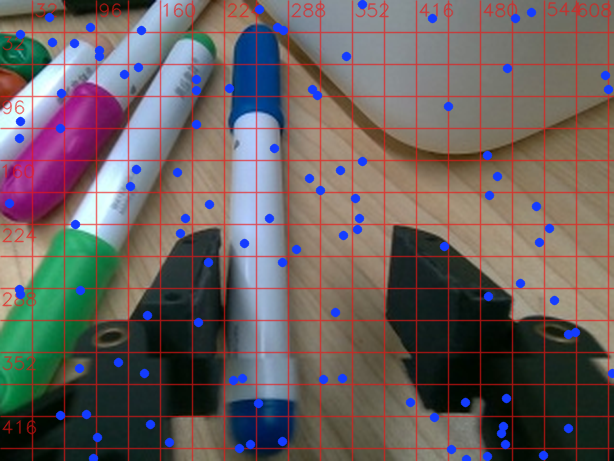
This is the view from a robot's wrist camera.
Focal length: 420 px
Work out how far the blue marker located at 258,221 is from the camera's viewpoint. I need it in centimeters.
9cm
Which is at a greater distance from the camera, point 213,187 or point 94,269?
Point 213,187
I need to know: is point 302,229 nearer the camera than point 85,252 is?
No
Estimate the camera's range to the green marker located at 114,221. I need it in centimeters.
11cm
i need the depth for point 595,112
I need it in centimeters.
15cm
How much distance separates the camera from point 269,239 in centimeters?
9cm
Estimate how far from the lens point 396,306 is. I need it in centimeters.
9cm
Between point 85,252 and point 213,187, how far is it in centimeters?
4cm
